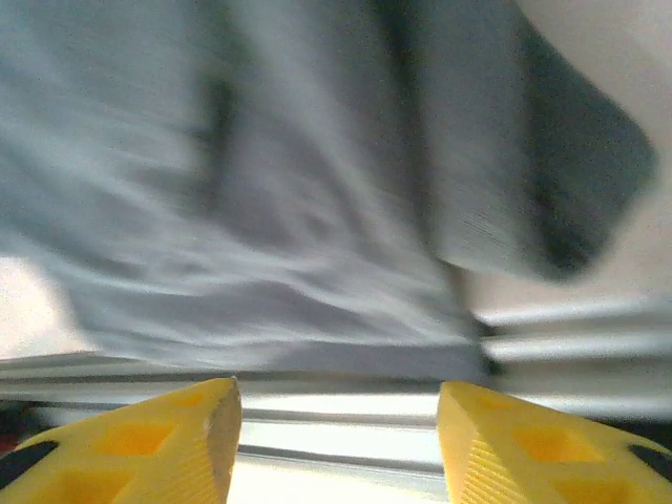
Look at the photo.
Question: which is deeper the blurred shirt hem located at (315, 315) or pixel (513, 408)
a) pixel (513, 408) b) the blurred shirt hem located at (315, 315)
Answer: b

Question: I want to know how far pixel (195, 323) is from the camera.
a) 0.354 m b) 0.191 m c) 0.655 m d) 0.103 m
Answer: b

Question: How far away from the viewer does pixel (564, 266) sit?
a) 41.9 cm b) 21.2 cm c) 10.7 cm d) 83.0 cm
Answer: c

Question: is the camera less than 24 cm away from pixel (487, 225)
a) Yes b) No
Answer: a

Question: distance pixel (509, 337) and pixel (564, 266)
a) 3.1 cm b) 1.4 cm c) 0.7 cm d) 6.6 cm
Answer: a

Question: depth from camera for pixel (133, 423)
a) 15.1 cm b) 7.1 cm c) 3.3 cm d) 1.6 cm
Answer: b

